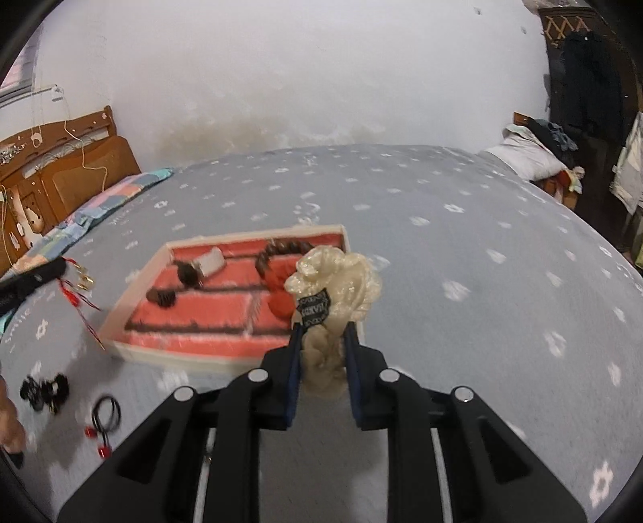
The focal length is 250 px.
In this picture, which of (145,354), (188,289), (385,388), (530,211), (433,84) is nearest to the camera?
(385,388)

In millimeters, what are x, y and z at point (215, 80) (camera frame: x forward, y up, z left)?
(1010, 1032, 597)

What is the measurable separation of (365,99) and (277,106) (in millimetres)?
477

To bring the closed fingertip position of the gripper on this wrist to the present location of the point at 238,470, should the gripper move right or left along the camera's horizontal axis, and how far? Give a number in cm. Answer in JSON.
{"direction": "left", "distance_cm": 1.9}

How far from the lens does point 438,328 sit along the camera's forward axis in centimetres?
24.3

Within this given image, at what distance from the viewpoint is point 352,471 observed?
0.135 meters

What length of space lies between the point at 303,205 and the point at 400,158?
578 mm

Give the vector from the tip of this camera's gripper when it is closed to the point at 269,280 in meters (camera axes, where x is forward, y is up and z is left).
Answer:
(0.162, 0.018, 0.063)

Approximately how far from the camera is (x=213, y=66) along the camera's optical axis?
3.132ft

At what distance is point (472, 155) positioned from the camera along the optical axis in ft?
3.489

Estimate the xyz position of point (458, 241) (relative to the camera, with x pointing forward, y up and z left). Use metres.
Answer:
(0.384, 0.040, -0.237)

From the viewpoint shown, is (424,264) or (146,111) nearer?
(424,264)

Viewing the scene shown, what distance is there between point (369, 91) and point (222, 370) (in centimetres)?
139.3

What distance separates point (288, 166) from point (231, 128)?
62.9cm

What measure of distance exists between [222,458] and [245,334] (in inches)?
9.14

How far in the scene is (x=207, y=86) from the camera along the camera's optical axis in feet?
3.365

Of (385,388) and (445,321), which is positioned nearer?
(385,388)

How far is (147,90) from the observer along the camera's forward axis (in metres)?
0.965

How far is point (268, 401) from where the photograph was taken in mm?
66

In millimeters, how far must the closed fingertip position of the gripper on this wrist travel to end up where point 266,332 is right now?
150

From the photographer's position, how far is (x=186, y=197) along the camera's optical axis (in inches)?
29.38

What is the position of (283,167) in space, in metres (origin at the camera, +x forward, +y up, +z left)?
(0.894, 0.371, 0.146)

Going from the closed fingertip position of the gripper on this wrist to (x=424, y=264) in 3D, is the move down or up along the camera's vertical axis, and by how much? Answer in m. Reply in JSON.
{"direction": "up", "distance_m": 0.037}

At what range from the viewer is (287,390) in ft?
0.228

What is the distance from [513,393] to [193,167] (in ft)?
4.959

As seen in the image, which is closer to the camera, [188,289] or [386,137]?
[188,289]

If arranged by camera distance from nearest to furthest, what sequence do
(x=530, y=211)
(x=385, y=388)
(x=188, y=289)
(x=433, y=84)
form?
1. (x=385, y=388)
2. (x=188, y=289)
3. (x=530, y=211)
4. (x=433, y=84)
